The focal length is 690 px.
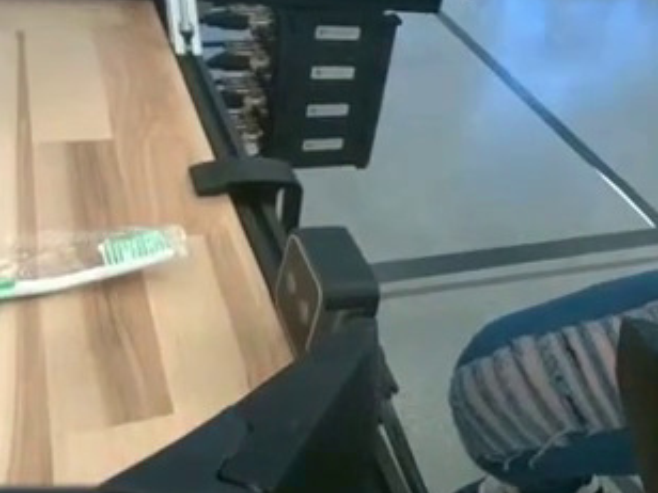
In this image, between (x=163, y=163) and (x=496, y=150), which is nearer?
(x=163, y=163)

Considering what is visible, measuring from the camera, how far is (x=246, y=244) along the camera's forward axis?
0.378 metres

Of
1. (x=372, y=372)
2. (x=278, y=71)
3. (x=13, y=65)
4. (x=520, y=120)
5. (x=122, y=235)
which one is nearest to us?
(x=372, y=372)

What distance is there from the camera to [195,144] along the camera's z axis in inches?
17.79

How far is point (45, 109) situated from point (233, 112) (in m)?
0.287

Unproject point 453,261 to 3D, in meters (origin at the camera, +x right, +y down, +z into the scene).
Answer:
(0.323, 0.038, 1.745)

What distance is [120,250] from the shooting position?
358 millimetres

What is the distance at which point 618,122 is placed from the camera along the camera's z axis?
8.449 feet

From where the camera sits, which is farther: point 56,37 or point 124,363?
point 56,37

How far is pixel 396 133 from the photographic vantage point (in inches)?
88.55

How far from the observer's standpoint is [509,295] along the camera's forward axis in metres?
1.671

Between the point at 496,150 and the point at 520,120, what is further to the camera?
the point at 520,120

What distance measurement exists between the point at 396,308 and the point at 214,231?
1224mm

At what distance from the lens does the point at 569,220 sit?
197.7 centimetres

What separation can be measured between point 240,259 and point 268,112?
1.244 feet

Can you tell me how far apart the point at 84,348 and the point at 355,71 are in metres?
0.477

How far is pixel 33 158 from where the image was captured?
0.417m

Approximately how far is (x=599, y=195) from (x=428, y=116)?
651 mm

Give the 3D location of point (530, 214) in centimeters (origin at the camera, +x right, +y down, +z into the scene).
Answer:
(59.5, -9.3, 196.8)

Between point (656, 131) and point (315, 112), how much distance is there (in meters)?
2.282

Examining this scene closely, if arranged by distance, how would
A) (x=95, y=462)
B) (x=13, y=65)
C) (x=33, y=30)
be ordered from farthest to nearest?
(x=33, y=30) → (x=13, y=65) → (x=95, y=462)

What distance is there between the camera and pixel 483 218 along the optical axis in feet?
6.284

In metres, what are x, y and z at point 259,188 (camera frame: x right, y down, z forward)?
(-0.038, -0.034, 0.414)
